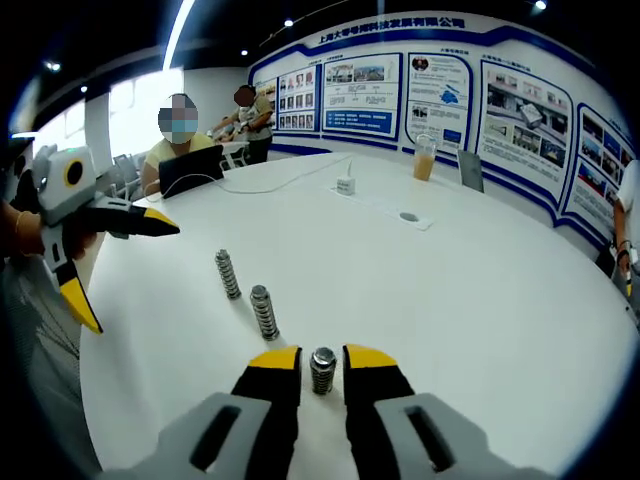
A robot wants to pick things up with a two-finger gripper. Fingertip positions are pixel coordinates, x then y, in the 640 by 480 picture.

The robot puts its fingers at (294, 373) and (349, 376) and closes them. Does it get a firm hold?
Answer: Yes

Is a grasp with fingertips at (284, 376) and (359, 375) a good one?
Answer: Yes

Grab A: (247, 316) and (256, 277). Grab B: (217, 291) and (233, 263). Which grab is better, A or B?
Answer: B

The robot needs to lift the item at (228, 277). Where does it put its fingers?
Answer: [[221, 293], [233, 261]]

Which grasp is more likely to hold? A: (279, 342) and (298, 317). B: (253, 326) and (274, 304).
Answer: B

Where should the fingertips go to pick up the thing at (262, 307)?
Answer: [[252, 333], [276, 300]]

